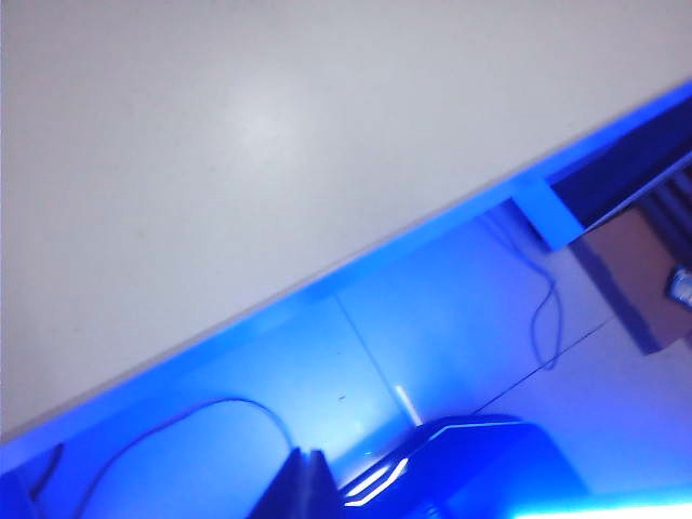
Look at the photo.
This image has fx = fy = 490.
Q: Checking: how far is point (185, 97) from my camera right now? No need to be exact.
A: 142 millimetres
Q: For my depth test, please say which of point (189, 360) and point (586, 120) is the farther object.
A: Point (586, 120)
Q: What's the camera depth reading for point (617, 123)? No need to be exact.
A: 174 millimetres
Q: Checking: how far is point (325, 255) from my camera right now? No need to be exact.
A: 131 millimetres
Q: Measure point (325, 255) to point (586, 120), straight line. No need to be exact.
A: 105 millimetres
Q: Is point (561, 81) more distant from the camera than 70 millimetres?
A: Yes
